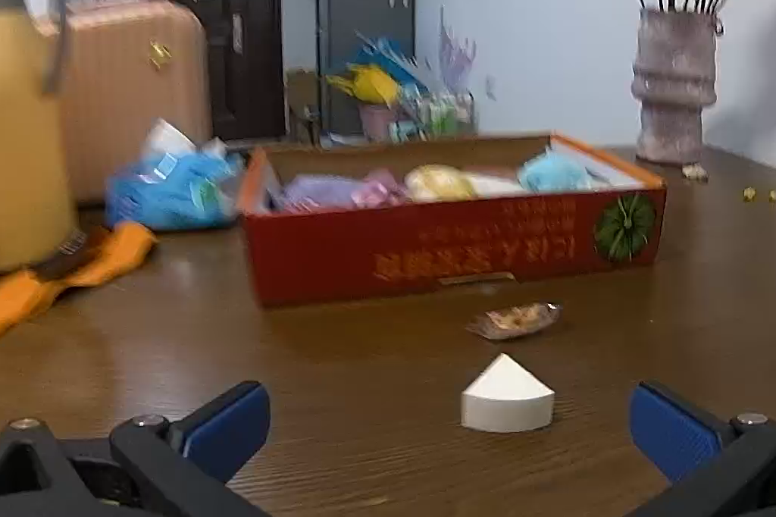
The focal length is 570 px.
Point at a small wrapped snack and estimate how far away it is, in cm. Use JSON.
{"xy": [515, 321], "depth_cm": 35.3}
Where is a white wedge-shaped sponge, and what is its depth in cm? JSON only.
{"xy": [508, 396], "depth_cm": 26.7}
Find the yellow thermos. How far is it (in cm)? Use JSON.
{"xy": [4, 112], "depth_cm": 39.2}
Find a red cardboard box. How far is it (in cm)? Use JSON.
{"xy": [455, 256], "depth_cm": 40.7}
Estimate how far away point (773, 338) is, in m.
0.345
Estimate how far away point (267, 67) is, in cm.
453.6
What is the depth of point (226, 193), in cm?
54.1
